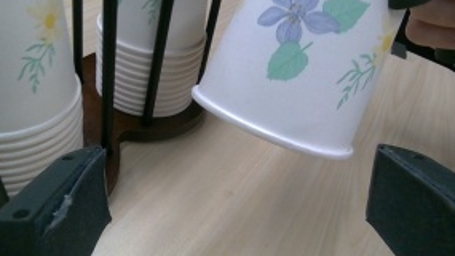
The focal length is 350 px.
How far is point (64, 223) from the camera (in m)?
0.07
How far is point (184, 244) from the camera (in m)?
0.19
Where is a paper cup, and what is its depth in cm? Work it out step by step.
Location: (288, 84)
Opposite edges: (237, 12), (380, 65)
Size in the image = sqrt((380 - 237)**2 + (65 - 12)**2) = 153 px
Physical size ~ 5.4 cm
Depth = focal length * physical size / size in the image = 350 * 5.4 / 153 = 12.4 cm
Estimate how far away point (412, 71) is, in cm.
44.3
